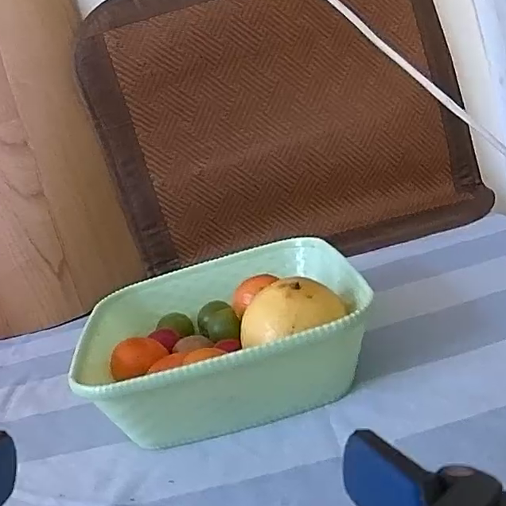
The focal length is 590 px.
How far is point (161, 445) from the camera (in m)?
0.318
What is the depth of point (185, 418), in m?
0.303
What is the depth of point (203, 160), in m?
0.576
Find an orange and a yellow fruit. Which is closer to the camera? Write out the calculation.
Orange: at (134, 356), depth ≈ 35.3 cm
Yellow fruit: at (289, 306), depth ≈ 30.6 cm
Compare the depths: 30.6 < 35.3
Closer: yellow fruit
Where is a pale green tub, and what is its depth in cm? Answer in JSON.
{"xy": [307, 371], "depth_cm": 29.2}
